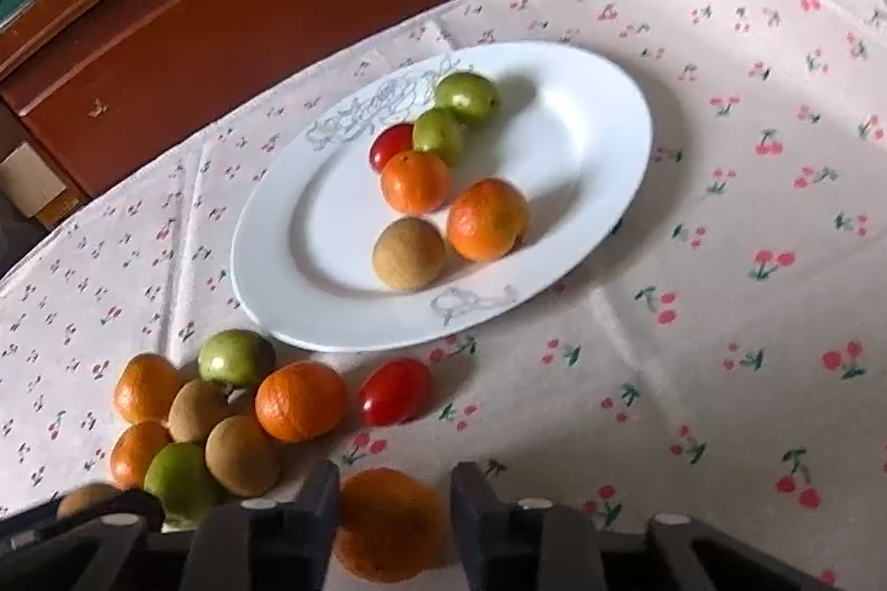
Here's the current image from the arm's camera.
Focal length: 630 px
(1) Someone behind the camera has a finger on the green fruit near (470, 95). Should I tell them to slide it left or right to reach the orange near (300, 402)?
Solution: left
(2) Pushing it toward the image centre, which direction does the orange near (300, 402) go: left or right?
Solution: right
